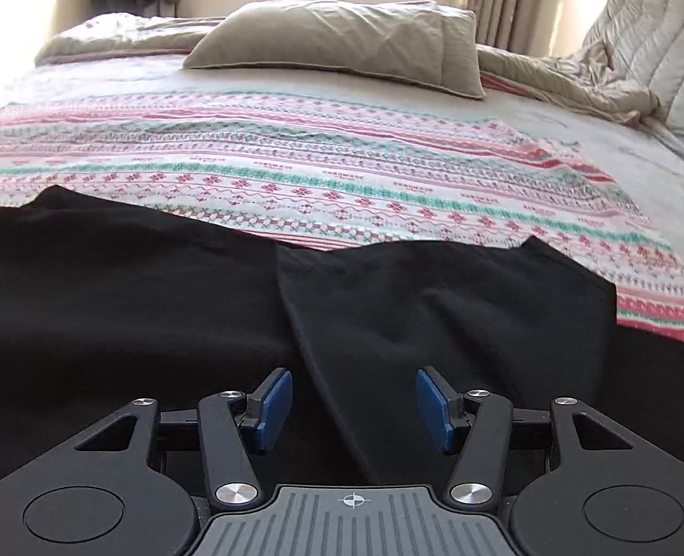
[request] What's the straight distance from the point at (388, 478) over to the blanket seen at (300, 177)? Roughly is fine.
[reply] Close to 28cm.
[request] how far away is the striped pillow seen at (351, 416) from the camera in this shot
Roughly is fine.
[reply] This photo doesn't show any striped pillow.
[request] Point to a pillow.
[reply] (343, 37)
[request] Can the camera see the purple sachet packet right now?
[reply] No
